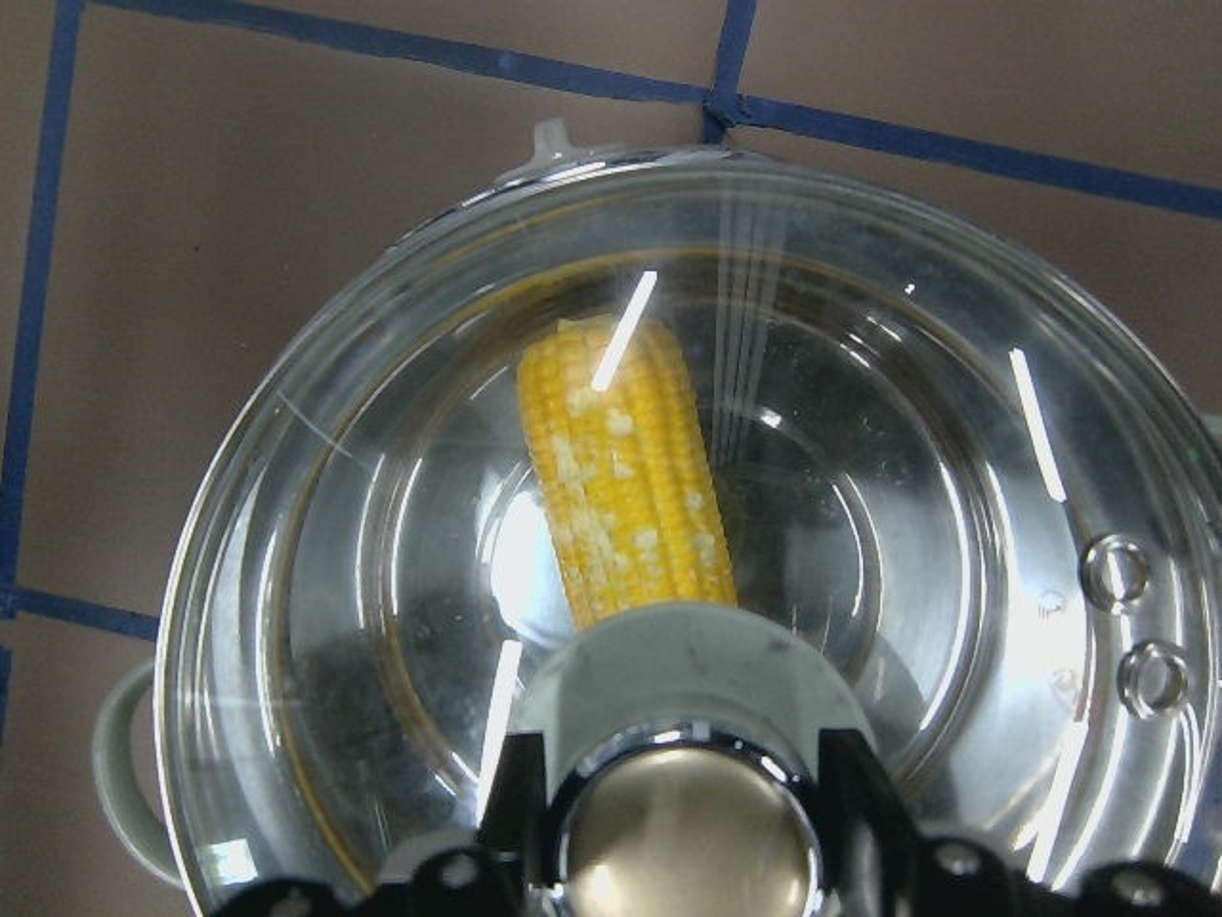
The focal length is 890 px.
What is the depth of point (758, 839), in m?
0.137
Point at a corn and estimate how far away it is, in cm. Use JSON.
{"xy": [617, 453], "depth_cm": 23.9}
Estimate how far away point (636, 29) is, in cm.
31.7
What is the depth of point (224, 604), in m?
0.215
